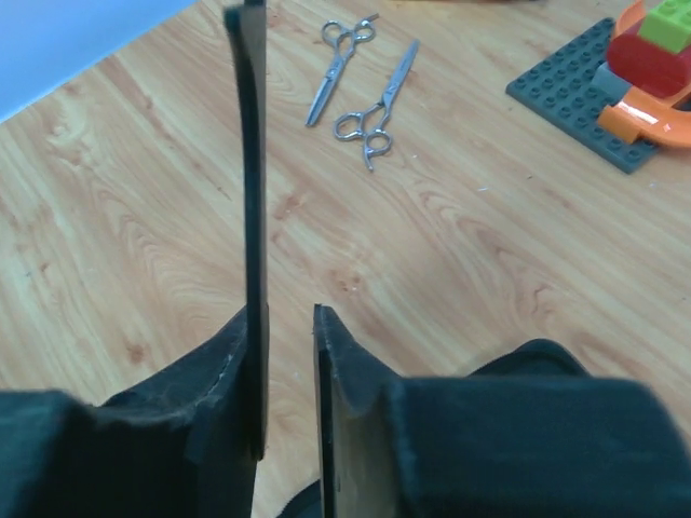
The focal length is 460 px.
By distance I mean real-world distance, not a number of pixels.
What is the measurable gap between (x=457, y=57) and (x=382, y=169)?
0.506 ft

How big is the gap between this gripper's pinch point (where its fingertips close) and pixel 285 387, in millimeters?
190

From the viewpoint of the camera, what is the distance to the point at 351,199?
0.392 metres

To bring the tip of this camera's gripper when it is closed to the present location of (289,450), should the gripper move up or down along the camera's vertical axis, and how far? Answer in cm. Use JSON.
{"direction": "down", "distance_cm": 10.9}

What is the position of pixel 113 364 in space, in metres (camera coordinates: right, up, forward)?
(-0.176, -0.080, 0.339)

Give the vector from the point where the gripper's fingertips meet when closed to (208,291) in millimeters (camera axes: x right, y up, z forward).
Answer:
(-91, -9, 213)

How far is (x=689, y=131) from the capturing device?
364 mm

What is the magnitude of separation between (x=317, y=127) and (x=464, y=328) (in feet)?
0.747

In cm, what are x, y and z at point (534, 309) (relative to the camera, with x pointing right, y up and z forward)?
(13.2, -3.5, 33.6)

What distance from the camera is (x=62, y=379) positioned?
33.6cm

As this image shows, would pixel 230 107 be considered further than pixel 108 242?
Yes

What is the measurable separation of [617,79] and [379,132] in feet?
0.641

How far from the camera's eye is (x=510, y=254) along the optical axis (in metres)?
0.357

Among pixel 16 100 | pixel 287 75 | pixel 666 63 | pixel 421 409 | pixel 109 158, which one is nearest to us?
pixel 421 409

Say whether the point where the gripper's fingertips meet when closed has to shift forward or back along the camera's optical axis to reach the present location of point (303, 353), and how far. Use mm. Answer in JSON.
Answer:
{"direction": "forward", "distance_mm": 184}

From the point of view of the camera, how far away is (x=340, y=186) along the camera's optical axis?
0.400 m

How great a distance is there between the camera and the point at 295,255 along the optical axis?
0.371m

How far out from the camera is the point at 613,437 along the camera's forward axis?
1.33 inches

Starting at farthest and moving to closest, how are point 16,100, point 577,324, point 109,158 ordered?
1. point 16,100
2. point 109,158
3. point 577,324

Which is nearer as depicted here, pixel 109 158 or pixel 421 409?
pixel 421 409

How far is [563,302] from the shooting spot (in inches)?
13.24

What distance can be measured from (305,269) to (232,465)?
0.944ft

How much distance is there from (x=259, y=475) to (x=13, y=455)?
0.975ft

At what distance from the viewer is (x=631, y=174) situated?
0.381 meters

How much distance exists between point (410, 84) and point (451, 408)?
455mm

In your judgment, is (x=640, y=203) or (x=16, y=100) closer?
(x=640, y=203)

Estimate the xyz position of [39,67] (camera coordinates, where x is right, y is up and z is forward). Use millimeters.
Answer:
(-381, 239, 541)
